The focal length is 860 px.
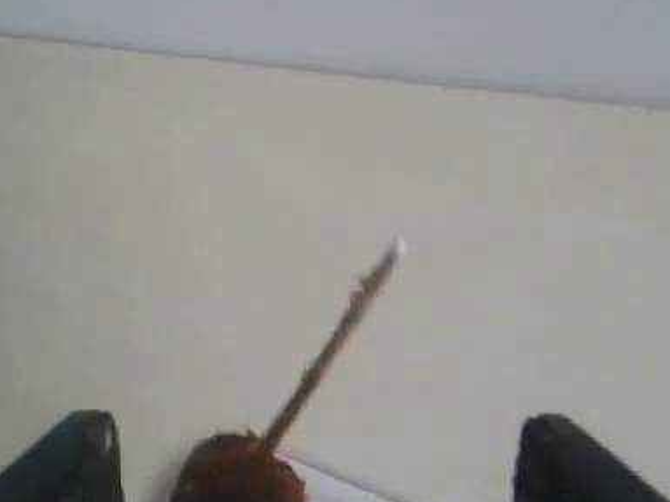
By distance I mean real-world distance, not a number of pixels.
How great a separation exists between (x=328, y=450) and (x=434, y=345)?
0.186ft

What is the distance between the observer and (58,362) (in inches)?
15.40

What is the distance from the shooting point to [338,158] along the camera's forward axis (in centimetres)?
38.8

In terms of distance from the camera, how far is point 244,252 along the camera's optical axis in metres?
0.38

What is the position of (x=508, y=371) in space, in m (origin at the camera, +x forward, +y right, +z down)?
(0.317, 0.063, 0.044)

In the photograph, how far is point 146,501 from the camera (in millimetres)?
344

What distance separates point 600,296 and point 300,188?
140 mm

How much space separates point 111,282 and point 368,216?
0.417ft

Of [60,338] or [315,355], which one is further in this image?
[60,338]

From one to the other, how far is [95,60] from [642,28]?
0.30 m

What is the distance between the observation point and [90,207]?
1.406ft

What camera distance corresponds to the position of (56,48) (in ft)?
1.62

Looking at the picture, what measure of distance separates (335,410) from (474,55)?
0.510ft

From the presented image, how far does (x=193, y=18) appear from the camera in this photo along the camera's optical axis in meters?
0.42

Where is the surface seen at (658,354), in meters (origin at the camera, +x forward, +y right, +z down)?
(0.301, 0.111, 0.035)

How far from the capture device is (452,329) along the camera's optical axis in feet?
1.09

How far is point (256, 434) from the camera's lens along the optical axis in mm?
333

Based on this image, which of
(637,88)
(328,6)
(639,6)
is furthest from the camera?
(328,6)

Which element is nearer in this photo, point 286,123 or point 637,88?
point 637,88

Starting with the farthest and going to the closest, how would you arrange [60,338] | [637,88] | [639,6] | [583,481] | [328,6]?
1. [60,338]
2. [328,6]
3. [637,88]
4. [639,6]
5. [583,481]

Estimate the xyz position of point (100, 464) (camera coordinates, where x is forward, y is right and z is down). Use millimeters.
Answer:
(106, -29, 26)

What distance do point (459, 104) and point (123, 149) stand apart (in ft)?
0.57

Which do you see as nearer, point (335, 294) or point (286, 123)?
point (335, 294)
